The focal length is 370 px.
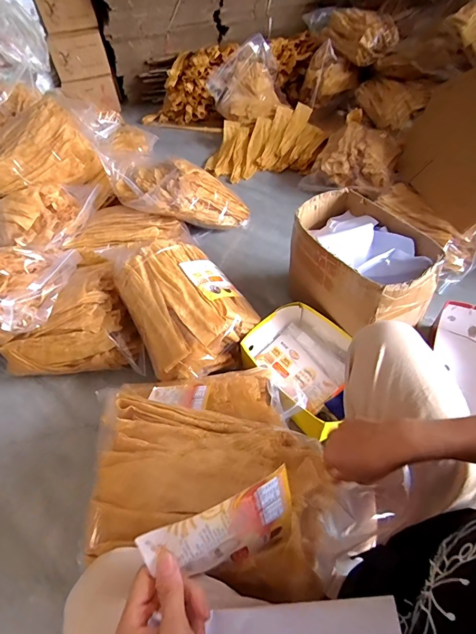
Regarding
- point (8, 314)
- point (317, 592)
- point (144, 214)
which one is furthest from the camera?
point (144, 214)

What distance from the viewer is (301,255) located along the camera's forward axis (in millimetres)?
948

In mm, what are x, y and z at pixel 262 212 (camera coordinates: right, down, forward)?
(93, -404, 1425)

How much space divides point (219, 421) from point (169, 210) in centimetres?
75.4

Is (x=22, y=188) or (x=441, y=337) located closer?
(x=441, y=337)

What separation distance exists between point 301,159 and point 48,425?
1.318 m

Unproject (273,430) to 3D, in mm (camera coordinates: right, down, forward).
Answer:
(56, 179, 582)

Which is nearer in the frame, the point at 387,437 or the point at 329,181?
the point at 387,437

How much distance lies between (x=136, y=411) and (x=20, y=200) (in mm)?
883

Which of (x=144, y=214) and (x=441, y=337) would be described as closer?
(x=441, y=337)

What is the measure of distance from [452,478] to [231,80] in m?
1.865

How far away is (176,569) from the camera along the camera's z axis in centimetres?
30.7

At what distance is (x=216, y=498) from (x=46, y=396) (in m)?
0.668

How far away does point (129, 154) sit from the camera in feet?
4.913

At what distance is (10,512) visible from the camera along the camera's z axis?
814 millimetres

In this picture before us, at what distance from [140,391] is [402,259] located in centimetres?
65.5

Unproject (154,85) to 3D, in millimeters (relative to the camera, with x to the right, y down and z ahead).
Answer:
(-446, -1243, 1983)

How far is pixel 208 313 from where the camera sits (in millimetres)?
848

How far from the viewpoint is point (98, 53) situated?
1.899 m

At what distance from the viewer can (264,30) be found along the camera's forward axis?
6.656 ft

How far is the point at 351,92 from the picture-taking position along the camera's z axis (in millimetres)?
1751

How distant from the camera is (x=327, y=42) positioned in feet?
5.226

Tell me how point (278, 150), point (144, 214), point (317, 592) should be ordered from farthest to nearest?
point (278, 150), point (144, 214), point (317, 592)
